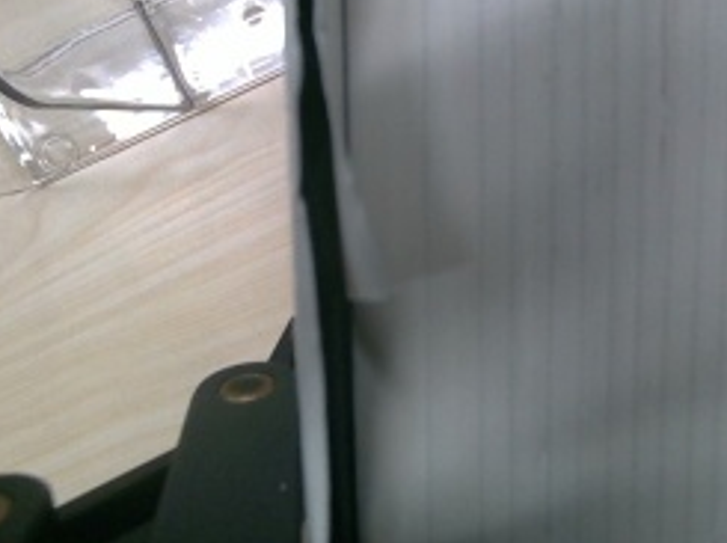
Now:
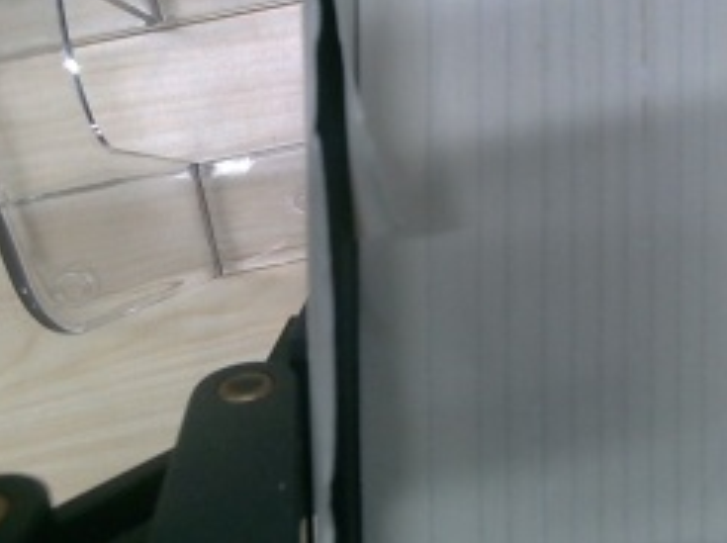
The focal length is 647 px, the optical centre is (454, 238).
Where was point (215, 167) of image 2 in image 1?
[160, 4]
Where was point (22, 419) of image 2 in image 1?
[50, 294]
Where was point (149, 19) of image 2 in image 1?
out of view
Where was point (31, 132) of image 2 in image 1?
out of view
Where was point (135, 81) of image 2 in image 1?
out of view
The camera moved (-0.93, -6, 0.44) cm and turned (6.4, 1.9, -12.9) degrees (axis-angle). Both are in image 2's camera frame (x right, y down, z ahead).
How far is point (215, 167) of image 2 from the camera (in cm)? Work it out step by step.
In image 1: (160, 4)
Lens distortion: small
With the camera's turn undone = (160, 4) rotated by (-6.4, -1.9, 12.9) degrees = (196, 20)
Shift in y = 20 - 167 = -147 px
Pixels from centre = 20 - 238 = -218 px
Depth = (focal length * move down - pixels from centre * move ahead) / shift = (647 * (-6) - (-218) * 0.44) / (-147) = (-3882 - (-95.92)) / (-147) = -3786.08 / (-147) = 25.8 cm
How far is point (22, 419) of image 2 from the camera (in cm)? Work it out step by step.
In image 1: (50, 294)
Lens distortion: small
With the camera's turn undone = (50, 294) rotated by (-6.4, -1.9, 12.9) degrees = (6, 272)
Shift in y = 272 - 419 = -147 px
Pixels from centre = 272 - 238 = 34 px
Depth = (focal length * move down - pixels from centre * move ahead) / shift = (647 * (-6) - 34 * 0.44) / (-147) = (-3882 - 14.96) / (-147) = -3896.96 / (-147) = 26.5 cm
